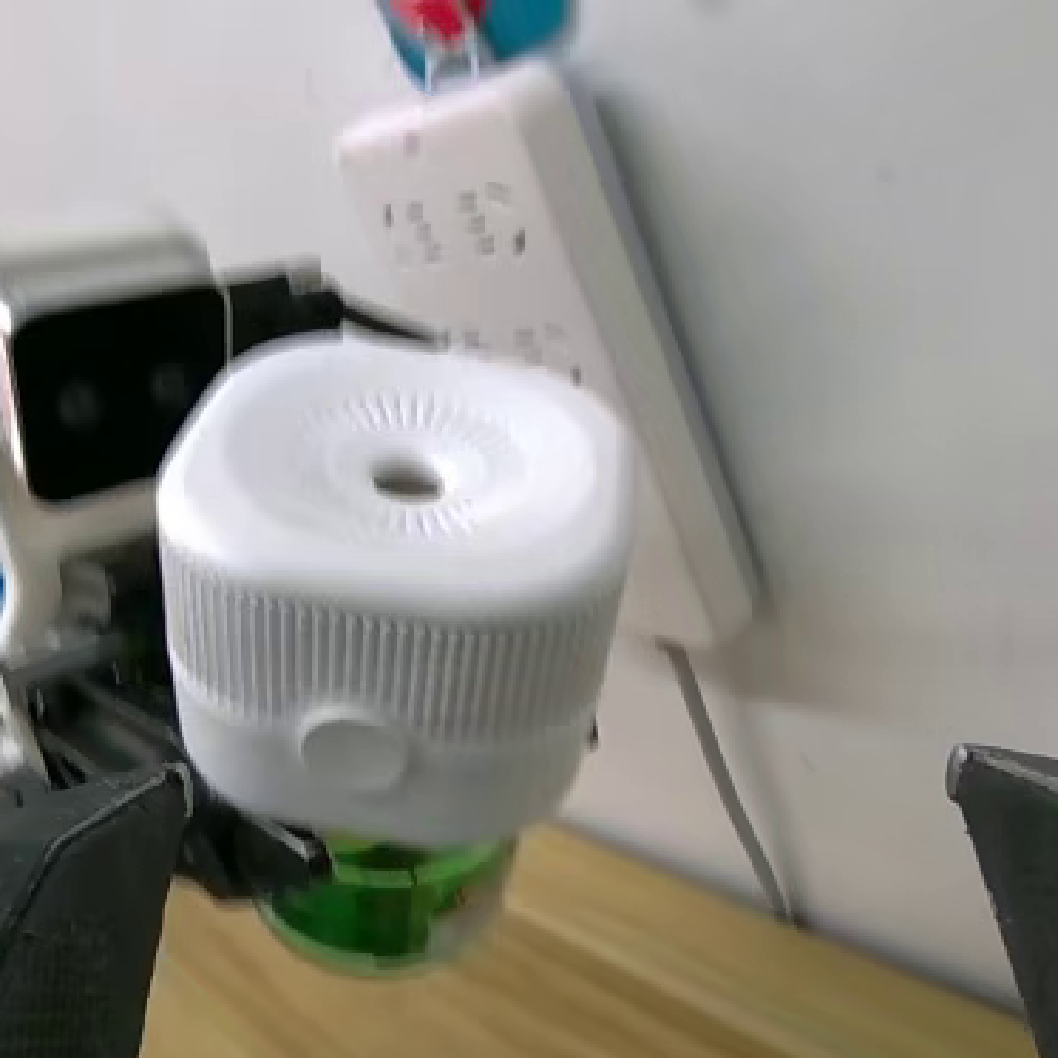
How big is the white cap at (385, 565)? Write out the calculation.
True span ≈ 5.9 cm
Edges: (342, 830), (422, 349)
Span in the image = sqrt((422 - 342)^2 + (830 - 349)^2) = 488 px
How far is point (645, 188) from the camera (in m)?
0.290
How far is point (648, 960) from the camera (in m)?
0.479
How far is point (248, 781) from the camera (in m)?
0.126
